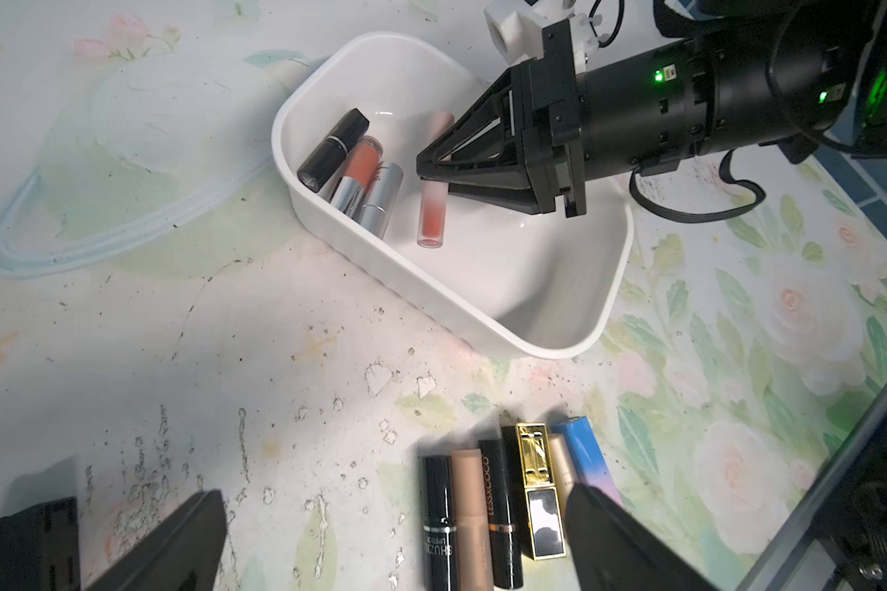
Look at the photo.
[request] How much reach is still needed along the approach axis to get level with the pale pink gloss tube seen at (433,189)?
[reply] 7.6 inches.
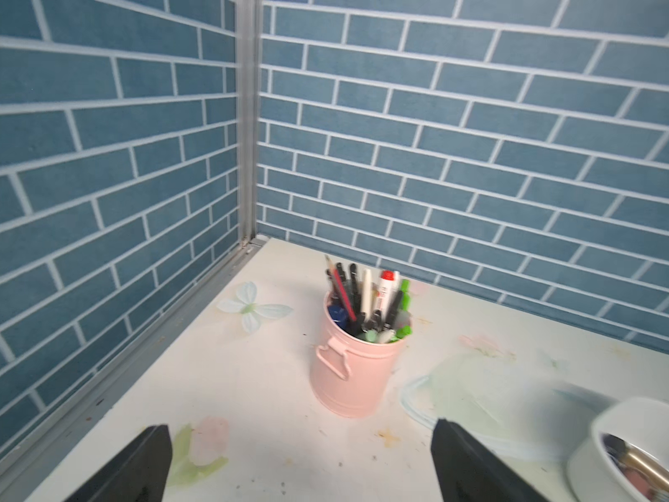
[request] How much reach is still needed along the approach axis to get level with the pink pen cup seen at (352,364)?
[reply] 5.6 inches.
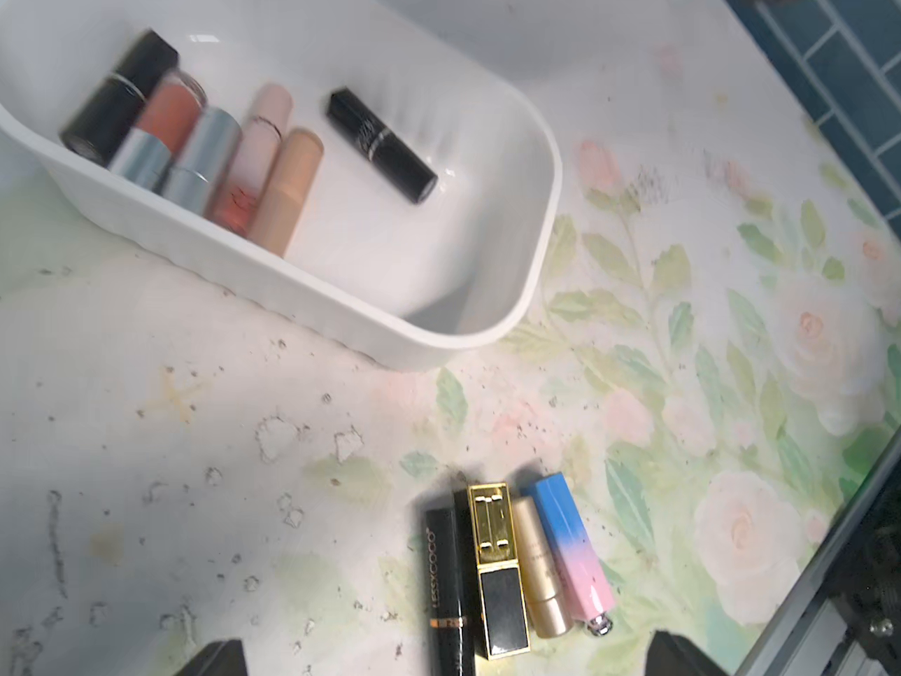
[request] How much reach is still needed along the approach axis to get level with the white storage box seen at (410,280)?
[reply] 8.1 inches.
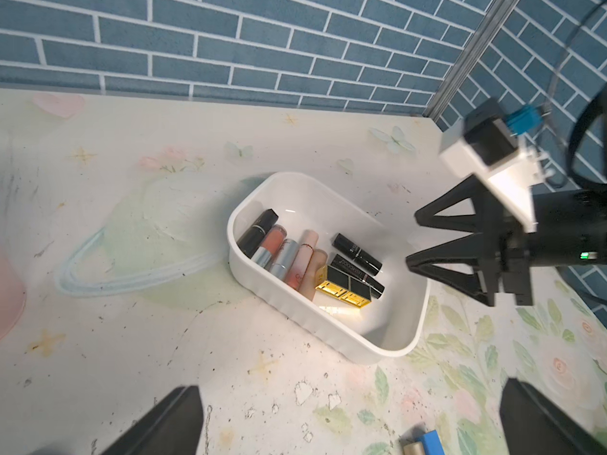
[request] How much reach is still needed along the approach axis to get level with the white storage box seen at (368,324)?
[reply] 9.6 inches.
